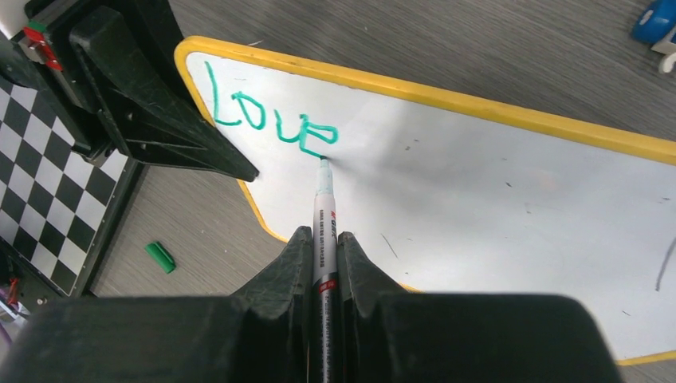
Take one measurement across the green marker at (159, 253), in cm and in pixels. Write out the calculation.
Real size: about 4.1 cm
Edges: (150, 243), (173, 269)
Size in the image = sqrt((173 - 150)^2 + (269 - 243)^2) = 35 px
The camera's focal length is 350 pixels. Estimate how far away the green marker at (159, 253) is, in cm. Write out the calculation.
Distance = focal length * real size / size in the image = 350 * 4.1 / 35 = 41.0 cm
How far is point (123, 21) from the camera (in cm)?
15.1
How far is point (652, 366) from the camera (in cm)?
27.5
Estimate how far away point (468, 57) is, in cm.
28.0
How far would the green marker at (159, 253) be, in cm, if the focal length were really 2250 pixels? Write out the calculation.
Distance = focal length * real size / size in the image = 2250 * 4.1 / 35 = 263.6 cm
